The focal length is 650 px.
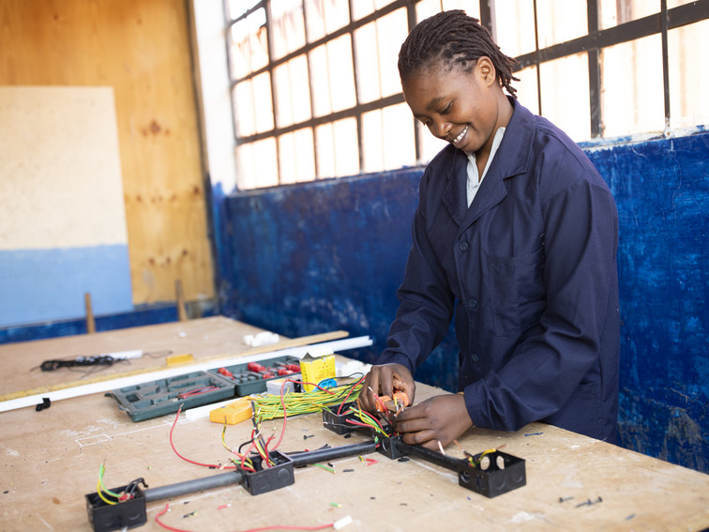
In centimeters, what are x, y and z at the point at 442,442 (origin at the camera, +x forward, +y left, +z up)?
(130, -18, -35)

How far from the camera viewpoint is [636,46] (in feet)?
6.19

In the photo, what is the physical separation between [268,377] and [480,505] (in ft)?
3.46

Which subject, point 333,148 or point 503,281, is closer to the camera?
point 503,281

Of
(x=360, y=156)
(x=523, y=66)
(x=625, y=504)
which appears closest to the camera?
(x=625, y=504)

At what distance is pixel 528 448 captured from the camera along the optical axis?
1.29 metres

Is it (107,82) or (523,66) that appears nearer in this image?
(523,66)

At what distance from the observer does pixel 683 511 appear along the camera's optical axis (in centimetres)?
98

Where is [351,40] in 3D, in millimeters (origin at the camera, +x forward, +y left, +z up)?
(3380, 17, 1170)

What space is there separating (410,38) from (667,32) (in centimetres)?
77

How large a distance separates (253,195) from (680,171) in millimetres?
3290

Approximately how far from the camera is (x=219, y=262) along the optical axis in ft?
17.0

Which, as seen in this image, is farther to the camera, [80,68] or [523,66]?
[80,68]

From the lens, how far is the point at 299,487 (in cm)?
120

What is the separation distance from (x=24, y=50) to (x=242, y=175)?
1.73 m

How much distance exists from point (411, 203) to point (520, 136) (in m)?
1.39

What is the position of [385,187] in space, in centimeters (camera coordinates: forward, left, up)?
(307, -15, 37)

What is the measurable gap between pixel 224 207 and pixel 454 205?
12.0 feet

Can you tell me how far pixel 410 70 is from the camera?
149 centimetres

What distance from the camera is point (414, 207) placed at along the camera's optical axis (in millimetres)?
2850

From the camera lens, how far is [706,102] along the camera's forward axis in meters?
1.69

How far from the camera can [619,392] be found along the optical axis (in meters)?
1.98

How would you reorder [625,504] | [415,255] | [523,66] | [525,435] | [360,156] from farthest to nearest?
[360,156] > [523,66] > [415,255] > [525,435] > [625,504]
